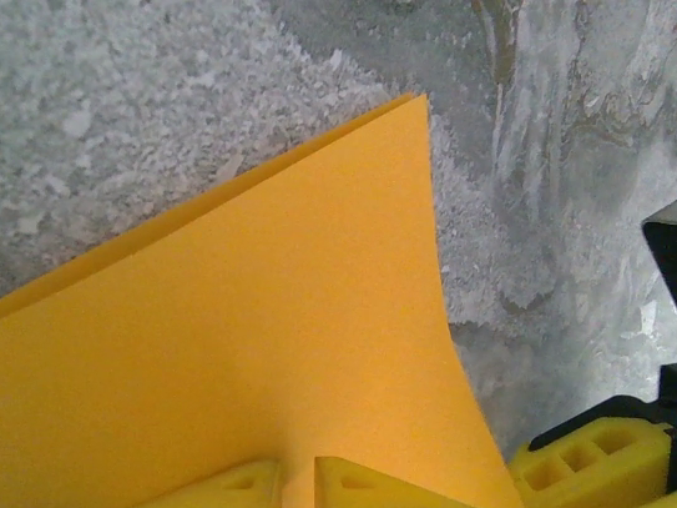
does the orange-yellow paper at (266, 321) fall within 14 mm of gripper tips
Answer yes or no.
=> No.
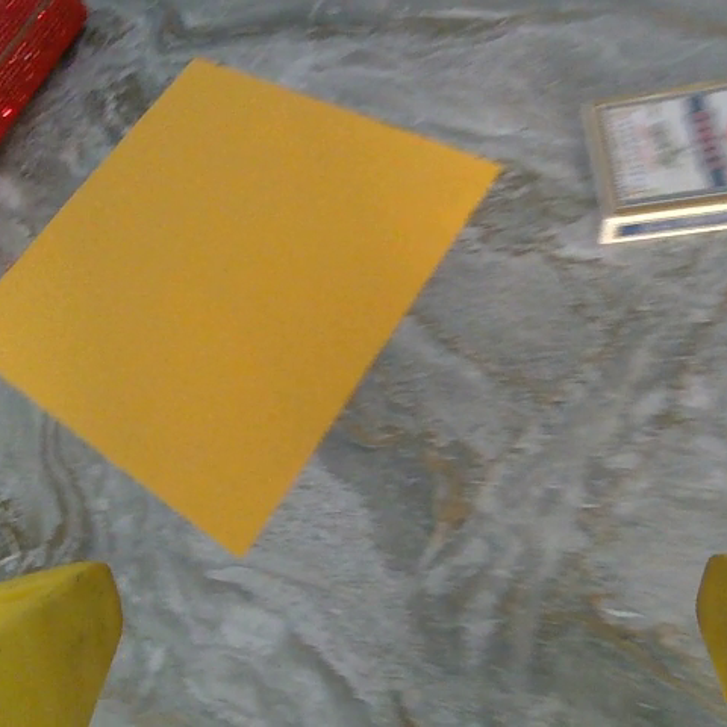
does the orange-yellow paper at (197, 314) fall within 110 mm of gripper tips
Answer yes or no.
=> No.
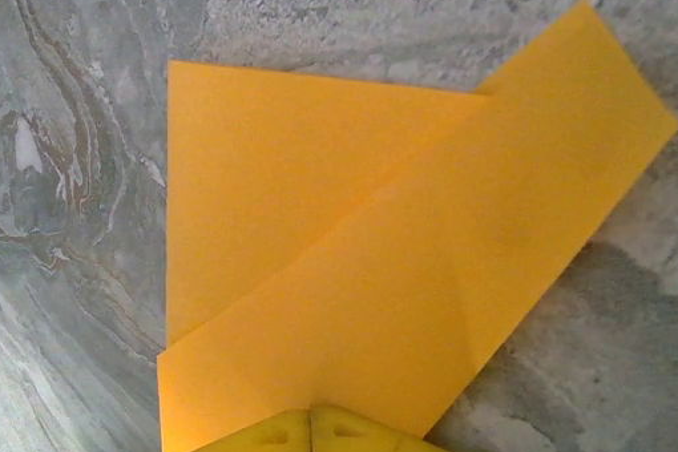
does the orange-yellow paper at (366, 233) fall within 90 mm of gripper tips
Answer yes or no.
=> Yes.
